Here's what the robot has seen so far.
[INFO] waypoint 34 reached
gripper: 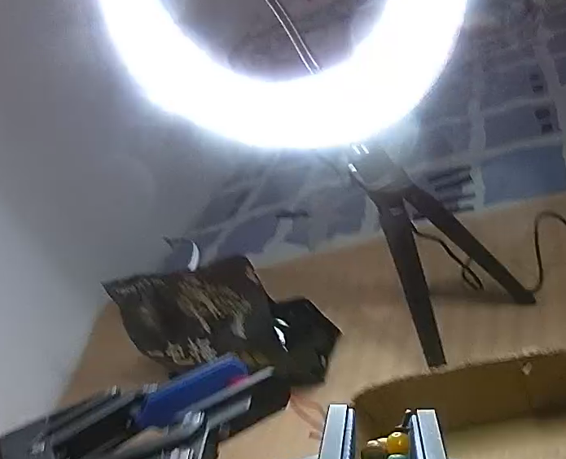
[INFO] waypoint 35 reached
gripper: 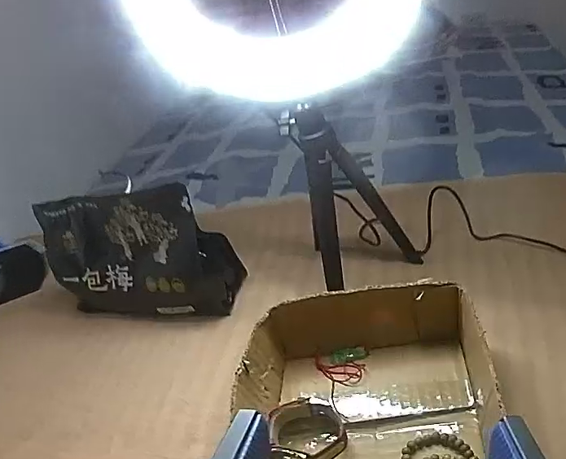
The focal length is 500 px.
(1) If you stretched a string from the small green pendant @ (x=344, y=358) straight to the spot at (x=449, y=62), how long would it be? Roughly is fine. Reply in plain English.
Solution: ~913 millimetres
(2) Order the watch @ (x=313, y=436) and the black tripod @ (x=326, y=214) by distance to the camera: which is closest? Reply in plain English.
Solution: The closer one is the watch.
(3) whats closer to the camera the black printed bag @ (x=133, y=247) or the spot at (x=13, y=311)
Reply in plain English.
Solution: the black printed bag @ (x=133, y=247)
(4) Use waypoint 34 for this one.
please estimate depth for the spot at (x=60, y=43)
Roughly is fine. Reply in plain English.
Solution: Its depth is about 839 millimetres.
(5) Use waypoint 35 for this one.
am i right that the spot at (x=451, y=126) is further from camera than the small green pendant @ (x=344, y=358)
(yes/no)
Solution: Yes
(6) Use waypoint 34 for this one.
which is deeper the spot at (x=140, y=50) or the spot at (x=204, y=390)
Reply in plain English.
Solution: Farther: the spot at (x=140, y=50)
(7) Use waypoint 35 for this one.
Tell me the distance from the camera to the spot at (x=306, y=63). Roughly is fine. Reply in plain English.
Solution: About 376 millimetres from the camera.
